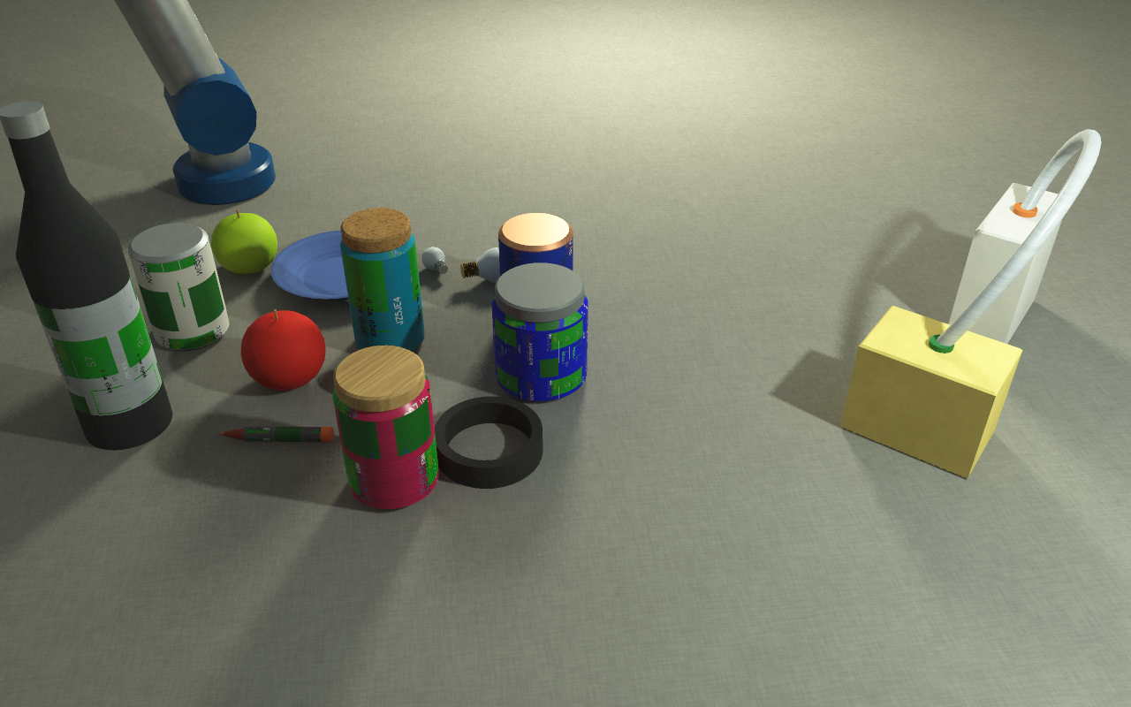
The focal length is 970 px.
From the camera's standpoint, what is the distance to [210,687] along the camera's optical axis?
0.666 m

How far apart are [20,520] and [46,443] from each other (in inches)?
3.77

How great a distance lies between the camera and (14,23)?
1.803 metres

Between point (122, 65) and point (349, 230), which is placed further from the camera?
point (122, 65)

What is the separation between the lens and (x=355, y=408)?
738mm

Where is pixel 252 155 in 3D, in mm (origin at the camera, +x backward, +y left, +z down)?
(-1267, 409, -259)

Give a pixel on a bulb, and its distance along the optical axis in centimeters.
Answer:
[483, 266], 106.0 centimeters

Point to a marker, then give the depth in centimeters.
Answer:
(282, 434), 86.0 centimeters

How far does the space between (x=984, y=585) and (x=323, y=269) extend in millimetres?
743

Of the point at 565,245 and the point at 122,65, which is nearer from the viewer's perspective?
the point at 565,245

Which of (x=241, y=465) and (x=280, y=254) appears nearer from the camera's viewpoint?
(x=241, y=465)

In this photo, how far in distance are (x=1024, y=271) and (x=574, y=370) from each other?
1.429ft

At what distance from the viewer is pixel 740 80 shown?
1.577 meters

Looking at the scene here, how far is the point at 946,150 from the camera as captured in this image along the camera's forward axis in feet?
4.477

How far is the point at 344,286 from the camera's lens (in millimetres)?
1068

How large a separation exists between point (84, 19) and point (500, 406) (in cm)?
143.8

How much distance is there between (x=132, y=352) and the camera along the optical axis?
820 mm

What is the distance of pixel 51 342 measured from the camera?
2.622 ft

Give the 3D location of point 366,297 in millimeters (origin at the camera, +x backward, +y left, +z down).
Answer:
(-920, 189, -53)
